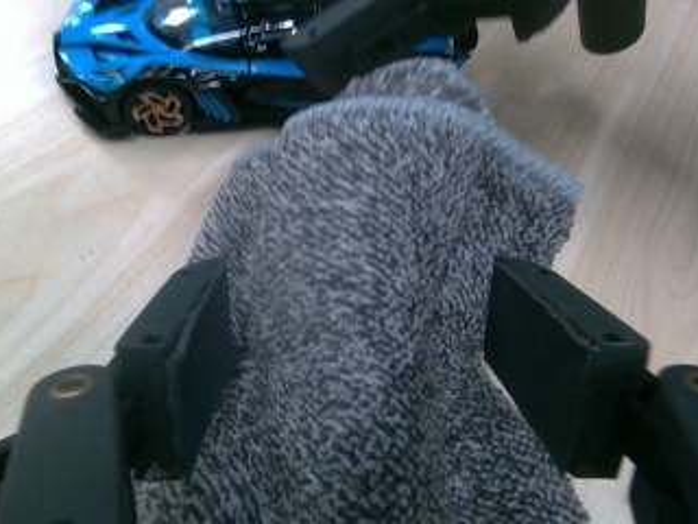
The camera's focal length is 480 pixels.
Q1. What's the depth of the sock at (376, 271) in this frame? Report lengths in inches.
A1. 3.1 inches

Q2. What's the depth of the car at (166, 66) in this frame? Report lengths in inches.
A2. 5.8 inches

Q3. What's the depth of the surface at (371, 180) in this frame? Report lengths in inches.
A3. 3.4 inches

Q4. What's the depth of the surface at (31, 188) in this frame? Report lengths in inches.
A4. 5.5 inches

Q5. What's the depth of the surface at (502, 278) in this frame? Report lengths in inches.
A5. 3.5 inches

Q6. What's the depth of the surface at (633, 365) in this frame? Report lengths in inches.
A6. 2.6 inches

